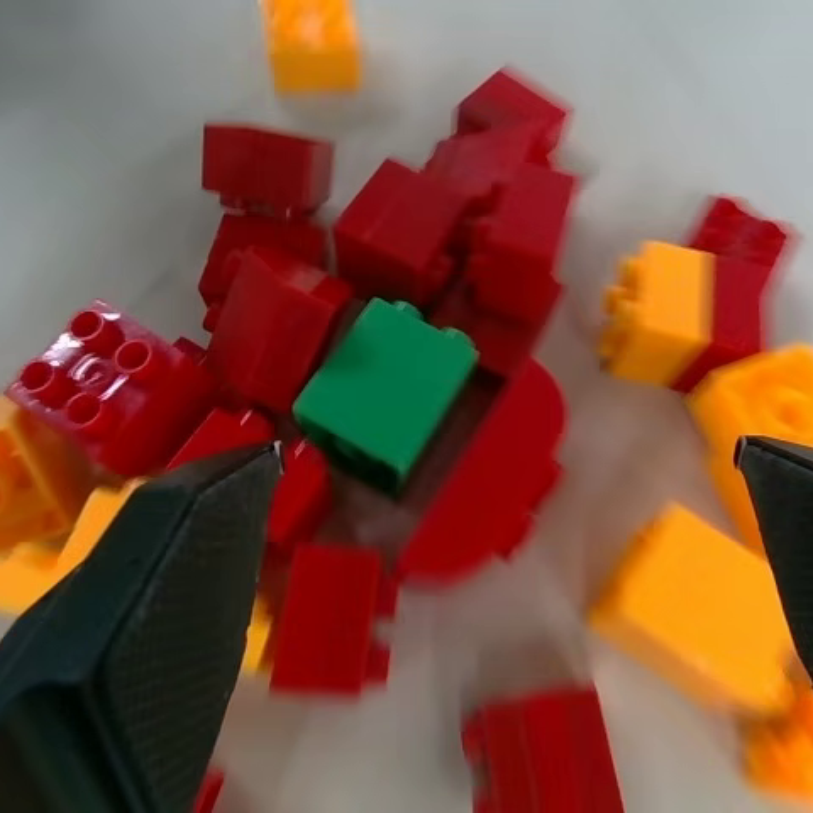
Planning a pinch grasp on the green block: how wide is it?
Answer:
~0.030 m
